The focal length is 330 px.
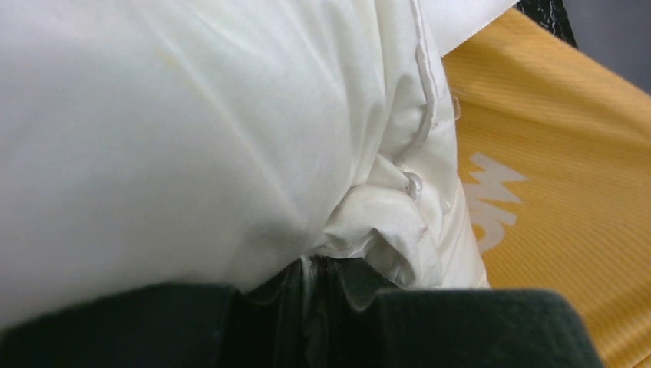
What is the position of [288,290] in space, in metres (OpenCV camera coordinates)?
(-0.007, 0.024, 0.077)

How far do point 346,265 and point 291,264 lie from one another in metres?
0.016

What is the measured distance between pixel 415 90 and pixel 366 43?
2.6 cm

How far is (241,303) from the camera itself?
0.038 meters

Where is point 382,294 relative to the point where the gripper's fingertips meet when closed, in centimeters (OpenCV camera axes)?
(0.9, -0.7, -11.5)

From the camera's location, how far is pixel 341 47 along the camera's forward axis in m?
0.107

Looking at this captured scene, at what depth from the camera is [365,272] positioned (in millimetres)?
88

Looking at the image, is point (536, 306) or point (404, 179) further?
point (404, 179)

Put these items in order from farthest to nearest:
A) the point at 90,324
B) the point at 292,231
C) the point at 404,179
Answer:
the point at 404,179, the point at 292,231, the point at 90,324

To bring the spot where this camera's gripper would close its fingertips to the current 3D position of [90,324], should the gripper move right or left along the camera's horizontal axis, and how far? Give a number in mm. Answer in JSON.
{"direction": "left", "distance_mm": 19}

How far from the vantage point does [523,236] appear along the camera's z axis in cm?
17.4

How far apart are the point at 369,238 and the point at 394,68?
0.061 meters

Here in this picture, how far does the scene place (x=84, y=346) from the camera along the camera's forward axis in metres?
0.030

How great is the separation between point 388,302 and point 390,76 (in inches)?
3.98

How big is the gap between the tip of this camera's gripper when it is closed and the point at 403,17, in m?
0.090

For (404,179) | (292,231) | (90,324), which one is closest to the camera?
(90,324)

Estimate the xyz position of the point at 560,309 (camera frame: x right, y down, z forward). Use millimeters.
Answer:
(24, 12, 33)

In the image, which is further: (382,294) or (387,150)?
(387,150)

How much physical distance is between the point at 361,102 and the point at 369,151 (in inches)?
0.70

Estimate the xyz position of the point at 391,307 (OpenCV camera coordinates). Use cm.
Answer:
(0.7, 1.2, 3.2)

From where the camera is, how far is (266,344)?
0.175 ft

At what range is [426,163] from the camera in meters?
0.130

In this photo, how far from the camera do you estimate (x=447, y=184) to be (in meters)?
0.134

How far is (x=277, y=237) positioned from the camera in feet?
0.325

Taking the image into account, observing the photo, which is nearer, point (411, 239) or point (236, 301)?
point (236, 301)
